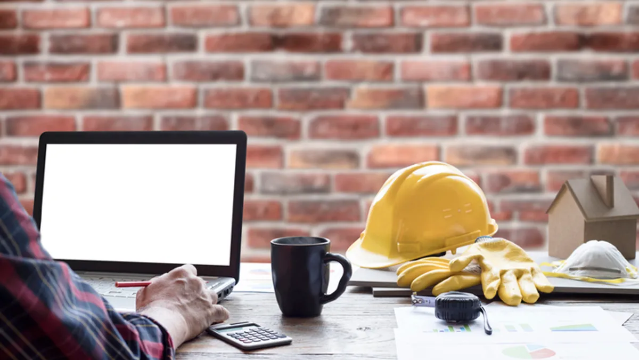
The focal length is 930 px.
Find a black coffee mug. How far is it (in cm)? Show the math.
Location: (304, 274)
Opposite edges: (300, 236), (309, 316)
Apparent size = sqrt((309 - 300)^2 + (316 - 236)^2) = 81 px
True size ≈ 11.2 cm
Depth = focal length * true size / apparent size = 930 * 11.2 / 81 = 128.6 cm
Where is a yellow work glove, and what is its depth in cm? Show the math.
Location: (505, 271)
Opposite edges: (465, 250), (550, 292)
Apparent size = sqrt((550 - 465)^2 + (292 - 250)^2) = 95 px
True size ≈ 14.3 cm
Depth = focal length * true size / apparent size = 930 * 14.3 / 95 = 140.0 cm
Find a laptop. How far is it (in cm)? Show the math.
Location: (142, 206)
Opposite edges: (35, 200), (242, 211)
Apparent size = sqrt((242 - 35)^2 + (211 - 200)^2) = 207 px
True size ≈ 33.3 cm
Depth = focal length * true size / apparent size = 930 * 33.3 / 207 = 149.6 cm
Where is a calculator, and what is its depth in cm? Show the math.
Location: (248, 335)
Opposite edges: (206, 330), (292, 341)
Apparent size = sqrt((292 - 206)^2 + (341 - 330)^2) = 87 px
True size ≈ 11.2 cm
Depth = focal length * true size / apparent size = 930 * 11.2 / 87 = 119.7 cm
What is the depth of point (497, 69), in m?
2.03
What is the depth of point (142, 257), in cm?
147.3
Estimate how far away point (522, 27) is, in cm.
202.9
